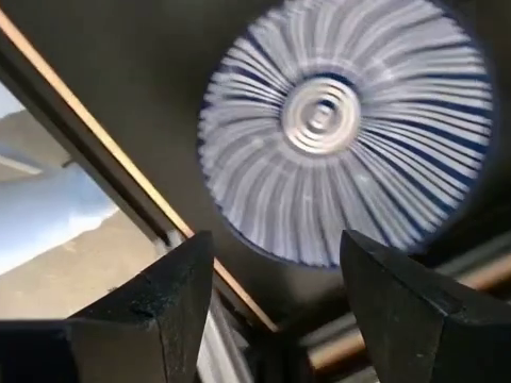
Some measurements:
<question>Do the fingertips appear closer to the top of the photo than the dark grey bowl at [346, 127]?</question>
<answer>No.</answer>
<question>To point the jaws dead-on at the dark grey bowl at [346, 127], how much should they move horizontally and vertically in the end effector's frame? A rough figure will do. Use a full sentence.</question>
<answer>To aim the arm at the dark grey bowl, jog it 4 cm right and 2 cm up.</answer>
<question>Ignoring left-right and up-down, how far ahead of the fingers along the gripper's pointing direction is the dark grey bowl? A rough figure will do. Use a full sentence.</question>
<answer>To be level with the dark grey bowl, the gripper must still advance 9 cm.</answer>
